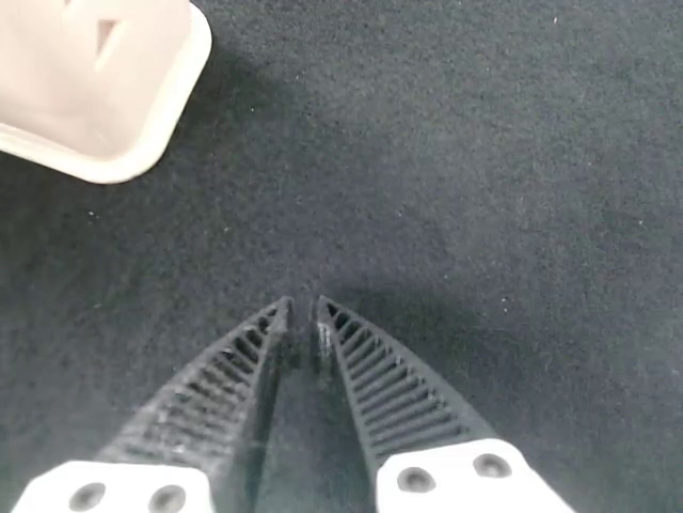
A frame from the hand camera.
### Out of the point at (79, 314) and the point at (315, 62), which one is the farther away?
the point at (315, 62)

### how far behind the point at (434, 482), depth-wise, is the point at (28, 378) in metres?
0.055 m

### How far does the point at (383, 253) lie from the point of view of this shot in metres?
0.143 m

